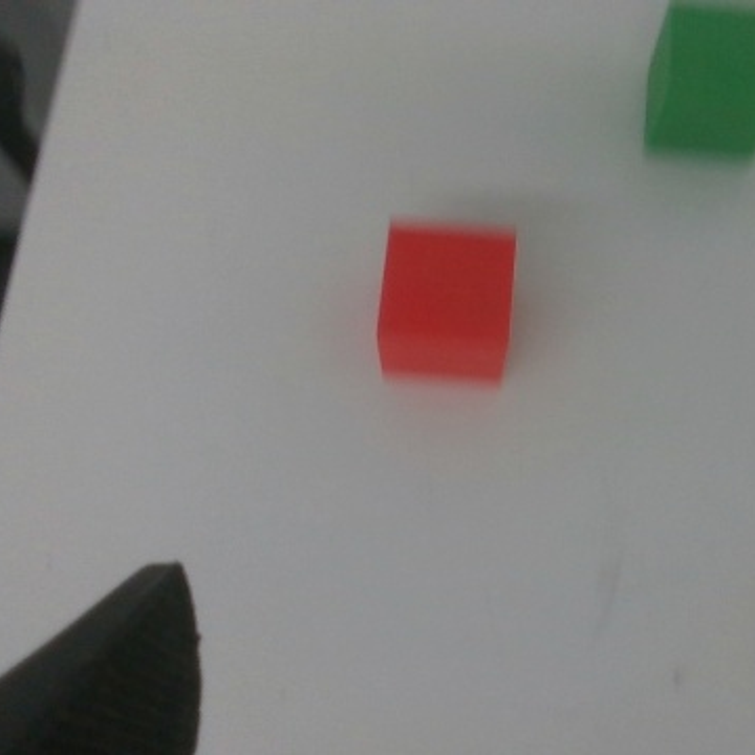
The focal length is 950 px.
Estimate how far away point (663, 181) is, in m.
0.424
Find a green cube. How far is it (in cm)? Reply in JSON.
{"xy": [718, 82], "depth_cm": 38.4}
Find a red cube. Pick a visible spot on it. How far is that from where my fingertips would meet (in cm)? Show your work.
Where the fingertips would meet: at (503, 610), depth ≈ 11.9 cm
Red cube: at (447, 303), depth ≈ 35.0 cm
Ahead = object depth - fingertip depth = 35.0 - 11.9 = 23.1 cm
Right of the fingertips ≈ -1.3 cm
Down from the fingertips ≈ -5.8 cm
Distance = sqrt(ahead^2 + right^2 + down^2) = sqrt(23.1^2 + (-1.3)^2 + (-5.8)^2) = 23.9 cm
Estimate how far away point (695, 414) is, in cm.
39.3
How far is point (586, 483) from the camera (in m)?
0.384
